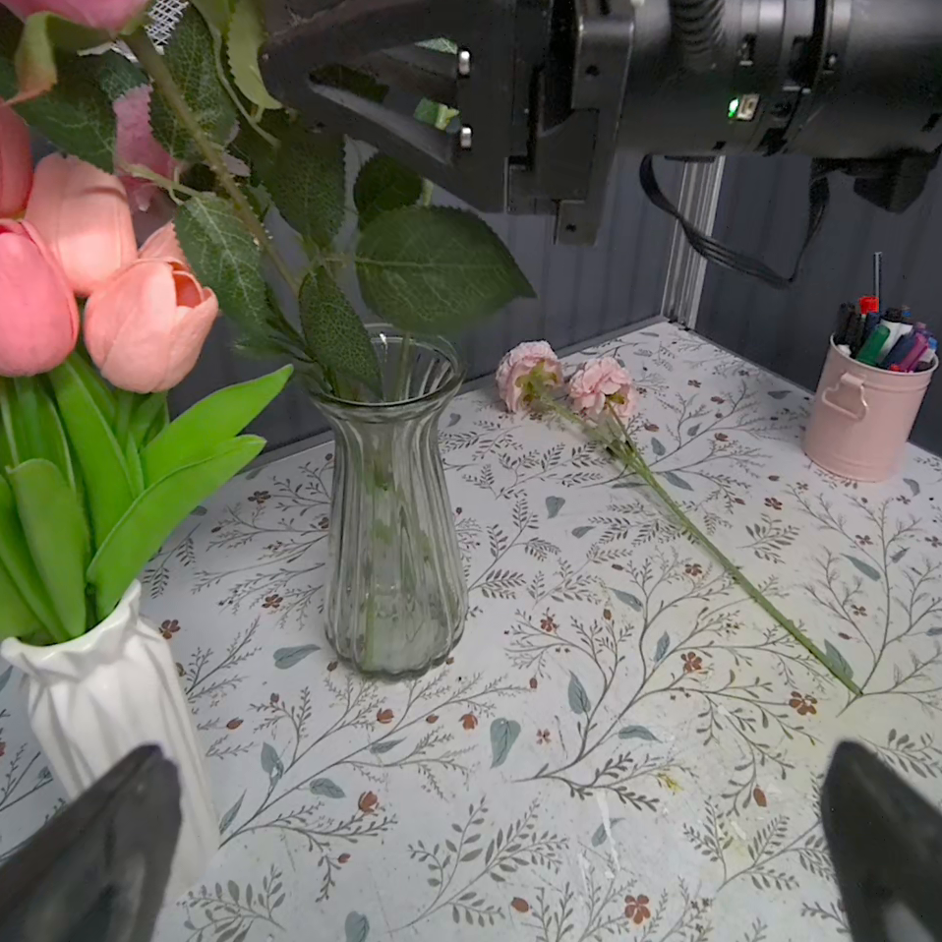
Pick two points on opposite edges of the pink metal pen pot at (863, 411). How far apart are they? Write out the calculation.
True span ≈ 10.8 cm
Opposite edges: (847, 477), (879, 368)
Span in pixels = √((879 - 847)² + (477 - 368)²) = 114 px
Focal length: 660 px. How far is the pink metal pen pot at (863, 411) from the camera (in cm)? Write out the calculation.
Depth = focal length × true span / span in pixels = 660 × 10.8 / 114 = 62.5 cm
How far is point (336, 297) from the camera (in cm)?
26.2
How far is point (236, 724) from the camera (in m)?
0.427
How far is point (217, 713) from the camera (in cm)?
43.3
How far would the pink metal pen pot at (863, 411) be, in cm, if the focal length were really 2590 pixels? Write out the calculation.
Depth = focal length × true span / span in pixels = 2590 × 10.8 / 114 = 245.4 cm
